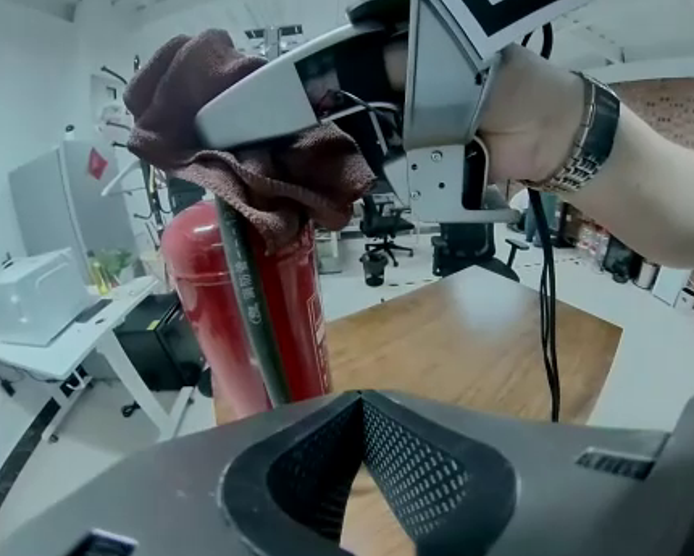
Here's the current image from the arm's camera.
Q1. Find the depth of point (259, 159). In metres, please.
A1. Its depth is about 0.12 meters.

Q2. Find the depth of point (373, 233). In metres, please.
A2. Its depth is about 2.69 meters.

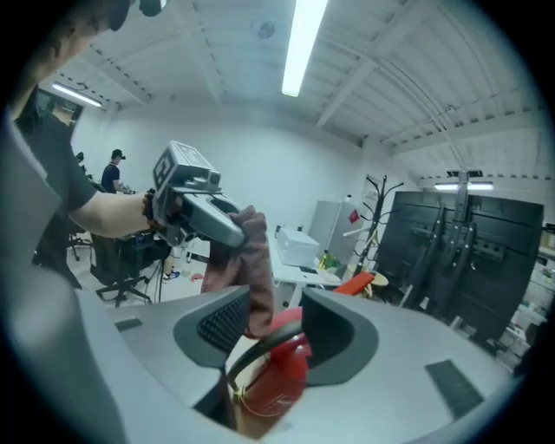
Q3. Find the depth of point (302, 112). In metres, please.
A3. Its depth is about 1.78 meters.

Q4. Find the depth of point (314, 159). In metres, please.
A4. Its depth is about 1.92 meters.

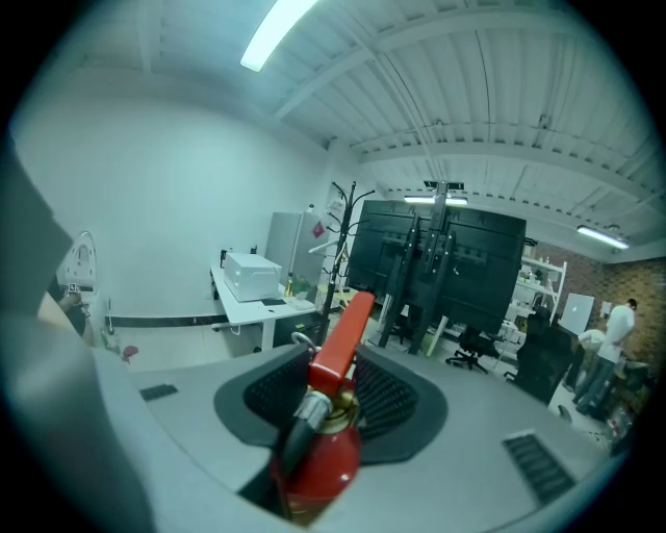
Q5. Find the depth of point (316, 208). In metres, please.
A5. Its depth is about 2.18 meters.

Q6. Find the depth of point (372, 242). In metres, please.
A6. Its depth is about 1.21 meters.

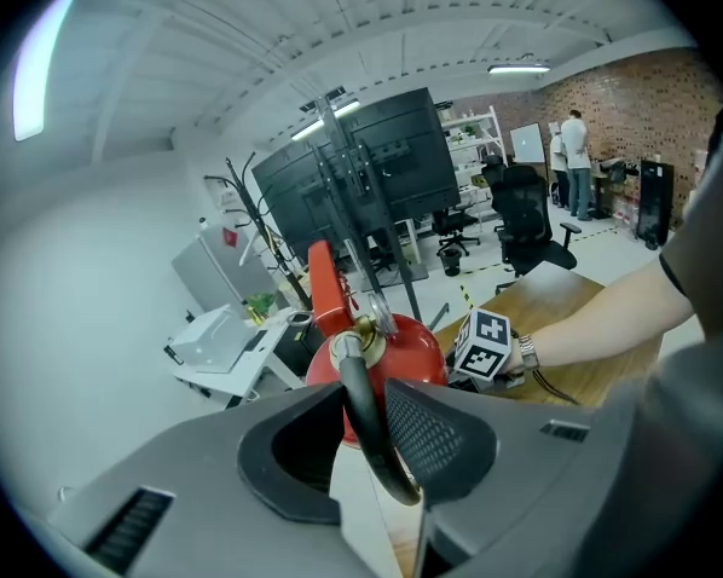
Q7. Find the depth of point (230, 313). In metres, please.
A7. Its depth is about 0.90 meters.

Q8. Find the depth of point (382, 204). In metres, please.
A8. Its depth is about 0.89 meters.

